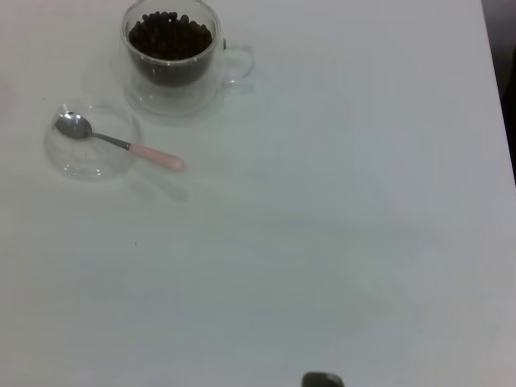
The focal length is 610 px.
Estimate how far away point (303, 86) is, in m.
0.618
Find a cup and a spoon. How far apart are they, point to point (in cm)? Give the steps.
Cup: pixel (169, 88), depth: about 56.6 cm
Spoon: pixel (73, 125), depth: about 57.5 cm
Gap in the image plane: about 9.6 cm
Depth gap = 57.5 - 56.6 = 0.9 cm
Straight-line distance = sqrt(gap in the image plane^2 + depth gap^2) = sqrt(9.6^2 + 0.9^2) = 9.6 cm
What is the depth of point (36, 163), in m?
0.555
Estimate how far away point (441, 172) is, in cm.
57.5
